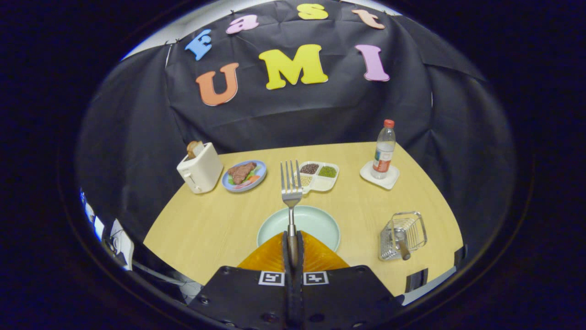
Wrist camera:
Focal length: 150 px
In the depth comparison of the white square coaster at column 380, row 178 and the pale wooden table at column 219, row 224, the closer one is the pale wooden table.
The pale green plate at column 321, row 224 is at a depth of 350mm.
The image puts the cream toaster at column 199, row 172 at a depth of 451mm.
The image puts the blue dish at column 245, row 176 at a depth of 554mm.
The distance from the camera to the point at column 342, row 144 is 757mm.
Of the point at column 340, row 233 and the point at column 371, row 181, the one nearer the lens is the point at column 340, row 233.
The pale wooden table at column 219, row 224 lies at a distance from the cream toaster at column 199, row 172 of about 227mm.
